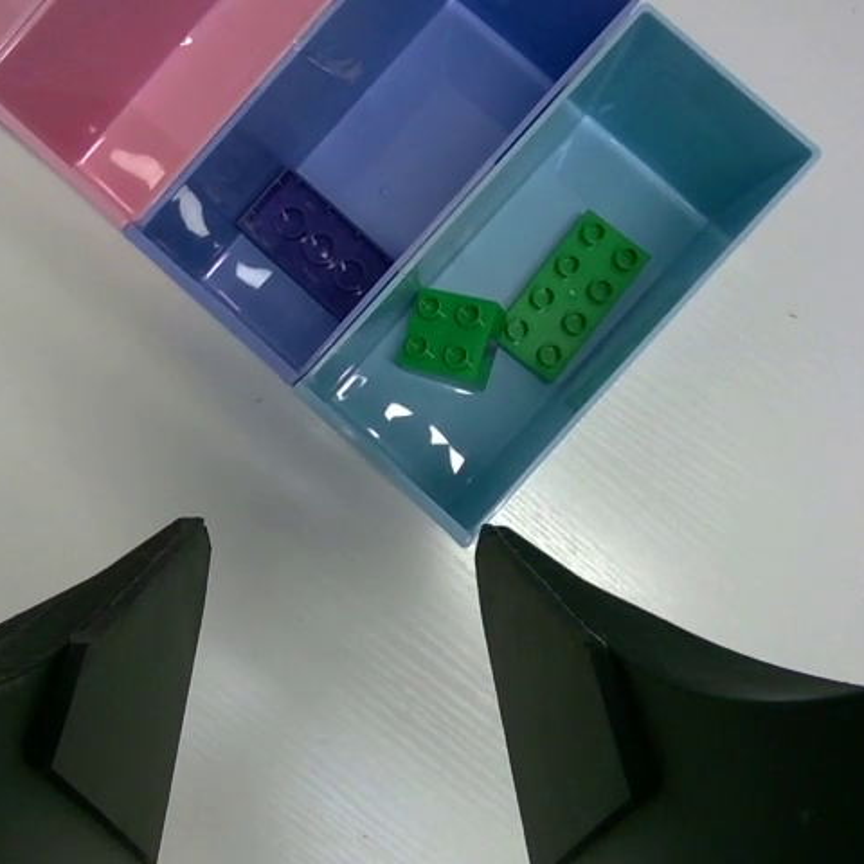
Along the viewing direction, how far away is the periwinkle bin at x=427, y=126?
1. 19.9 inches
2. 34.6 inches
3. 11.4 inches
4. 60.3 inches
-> 3
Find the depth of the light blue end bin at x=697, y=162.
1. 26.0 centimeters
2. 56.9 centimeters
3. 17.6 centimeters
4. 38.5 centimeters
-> 1
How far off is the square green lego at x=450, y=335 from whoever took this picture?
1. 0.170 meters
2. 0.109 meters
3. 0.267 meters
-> 3
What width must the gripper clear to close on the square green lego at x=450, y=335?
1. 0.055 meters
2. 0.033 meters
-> 2
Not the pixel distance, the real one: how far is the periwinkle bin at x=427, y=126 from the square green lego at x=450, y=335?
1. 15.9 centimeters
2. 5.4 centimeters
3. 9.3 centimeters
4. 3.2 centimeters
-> 3
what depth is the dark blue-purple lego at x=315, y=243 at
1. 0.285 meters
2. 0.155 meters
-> 1
